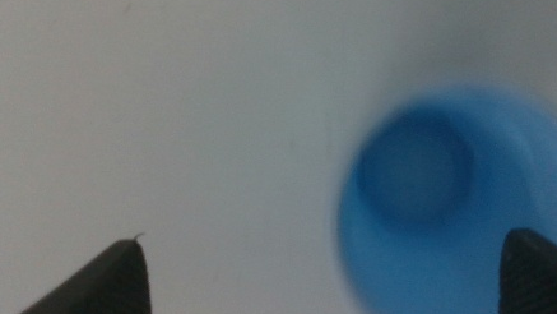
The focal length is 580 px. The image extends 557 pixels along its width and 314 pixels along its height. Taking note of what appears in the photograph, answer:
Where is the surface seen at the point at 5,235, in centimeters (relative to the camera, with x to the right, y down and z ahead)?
(-10.5, 3.0, 23.3)

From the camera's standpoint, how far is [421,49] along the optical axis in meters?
0.215

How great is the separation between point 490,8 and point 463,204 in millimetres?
75

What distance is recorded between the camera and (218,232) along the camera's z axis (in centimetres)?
22.8

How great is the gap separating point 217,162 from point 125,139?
36mm

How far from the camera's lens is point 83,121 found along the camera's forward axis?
8.95 inches

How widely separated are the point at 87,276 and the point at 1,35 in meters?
0.160

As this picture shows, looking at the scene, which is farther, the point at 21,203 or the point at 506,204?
the point at 21,203

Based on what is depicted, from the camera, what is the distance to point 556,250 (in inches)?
4.00

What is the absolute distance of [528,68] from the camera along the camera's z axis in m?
0.214

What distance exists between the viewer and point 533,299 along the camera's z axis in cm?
10.1

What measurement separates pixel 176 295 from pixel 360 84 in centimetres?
10.9

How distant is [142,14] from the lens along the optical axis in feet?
0.728

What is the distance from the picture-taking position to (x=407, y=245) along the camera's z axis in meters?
0.217

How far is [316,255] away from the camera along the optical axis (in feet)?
0.739

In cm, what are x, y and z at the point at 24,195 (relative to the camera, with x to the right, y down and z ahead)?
(-9.8, 1.5, 23.1)

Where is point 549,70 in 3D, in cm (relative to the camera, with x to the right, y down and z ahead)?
(10.3, -3.3, 21.3)

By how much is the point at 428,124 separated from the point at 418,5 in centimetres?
4.5

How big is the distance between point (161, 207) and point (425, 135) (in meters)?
0.106
